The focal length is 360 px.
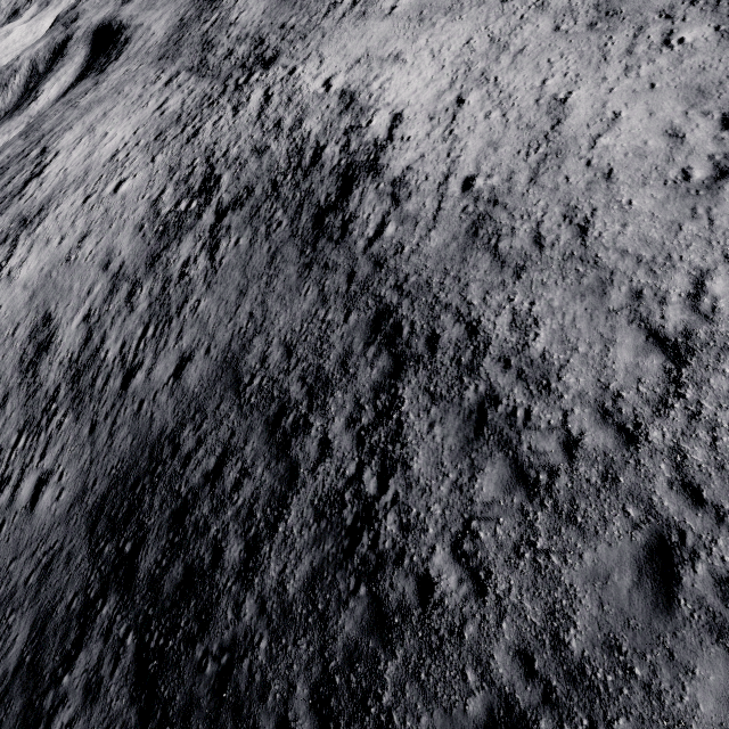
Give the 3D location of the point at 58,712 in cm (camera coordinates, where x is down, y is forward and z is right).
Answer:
(976, 1022, -857)

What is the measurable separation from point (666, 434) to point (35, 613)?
1886 centimetres

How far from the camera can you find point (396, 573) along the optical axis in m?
7.76

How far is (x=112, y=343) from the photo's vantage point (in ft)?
54.7

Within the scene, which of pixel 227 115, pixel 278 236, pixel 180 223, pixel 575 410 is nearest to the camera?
pixel 575 410

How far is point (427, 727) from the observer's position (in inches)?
254

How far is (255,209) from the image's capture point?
664 inches

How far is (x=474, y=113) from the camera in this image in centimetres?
1447

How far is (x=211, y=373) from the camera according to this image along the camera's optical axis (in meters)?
13.1

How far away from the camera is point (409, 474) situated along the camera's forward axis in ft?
28.2

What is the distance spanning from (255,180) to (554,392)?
667 inches

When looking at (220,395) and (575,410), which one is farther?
(220,395)

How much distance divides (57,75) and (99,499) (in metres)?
103

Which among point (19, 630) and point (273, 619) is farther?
point (19, 630)

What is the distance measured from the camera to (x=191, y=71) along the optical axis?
3294cm

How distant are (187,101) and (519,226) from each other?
3047 cm

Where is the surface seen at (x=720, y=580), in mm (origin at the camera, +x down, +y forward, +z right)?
(3428, 5789, 5653)

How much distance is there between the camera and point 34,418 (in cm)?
1680

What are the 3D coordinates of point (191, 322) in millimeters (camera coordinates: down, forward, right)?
(-1698, 14883, -7046)

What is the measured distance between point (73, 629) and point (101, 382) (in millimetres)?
9037

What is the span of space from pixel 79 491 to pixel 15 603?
4.05 meters

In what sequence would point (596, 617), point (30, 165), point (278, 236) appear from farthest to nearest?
point (30, 165) > point (278, 236) > point (596, 617)

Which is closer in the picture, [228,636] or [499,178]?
[228,636]
